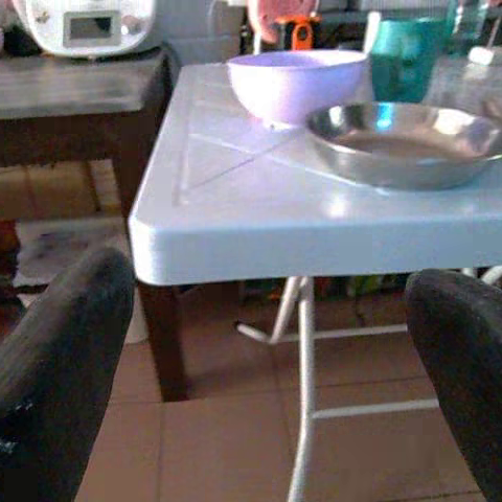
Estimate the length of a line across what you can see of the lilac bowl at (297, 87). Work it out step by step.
Real size ≈ 12.5 cm
Opposite edges: (233, 90), (357, 86)
Size in the image = sqrt((357 - 233)^2 + (90 - 86)^2) = 124 px
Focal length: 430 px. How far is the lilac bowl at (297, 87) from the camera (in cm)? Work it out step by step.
Distance = focal length * real size / size in the image = 430 * 12.5 / 124 = 43.3 cm
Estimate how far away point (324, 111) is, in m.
0.374
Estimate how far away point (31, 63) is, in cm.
93.7
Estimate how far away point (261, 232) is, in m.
0.252
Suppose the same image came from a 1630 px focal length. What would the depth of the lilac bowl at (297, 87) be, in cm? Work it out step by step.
Distance = focal length * real size / size in the image = 1630 * 12.5 / 124 = 164.3 cm
